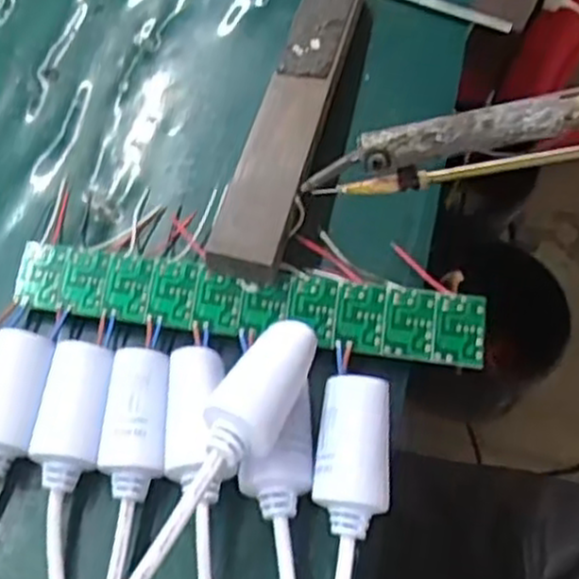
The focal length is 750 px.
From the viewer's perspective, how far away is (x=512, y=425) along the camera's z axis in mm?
1187

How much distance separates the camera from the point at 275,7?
399 millimetres

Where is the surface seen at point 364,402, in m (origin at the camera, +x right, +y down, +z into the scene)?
(0.024, 0.038, 0.268)

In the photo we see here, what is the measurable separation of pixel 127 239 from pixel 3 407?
92 mm

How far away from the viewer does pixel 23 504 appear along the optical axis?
28.4 cm

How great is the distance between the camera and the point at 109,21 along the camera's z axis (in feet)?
1.298

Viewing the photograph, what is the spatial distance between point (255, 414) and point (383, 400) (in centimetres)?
4.8

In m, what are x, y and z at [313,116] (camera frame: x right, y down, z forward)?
(0.009, -0.077, 0.329)

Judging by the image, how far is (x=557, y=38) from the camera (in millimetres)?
808

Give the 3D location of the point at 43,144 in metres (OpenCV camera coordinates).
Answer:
(-0.121, -0.072, 0.354)

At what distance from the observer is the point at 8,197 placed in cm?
34.2

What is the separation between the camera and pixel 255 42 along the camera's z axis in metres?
0.391

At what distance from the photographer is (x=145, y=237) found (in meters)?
0.335

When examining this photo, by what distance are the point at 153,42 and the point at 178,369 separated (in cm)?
19.6

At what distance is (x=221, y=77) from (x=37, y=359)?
178 millimetres

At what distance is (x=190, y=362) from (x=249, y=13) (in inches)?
8.36

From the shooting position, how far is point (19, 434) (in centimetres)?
27.3

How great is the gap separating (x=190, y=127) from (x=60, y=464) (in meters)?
0.172
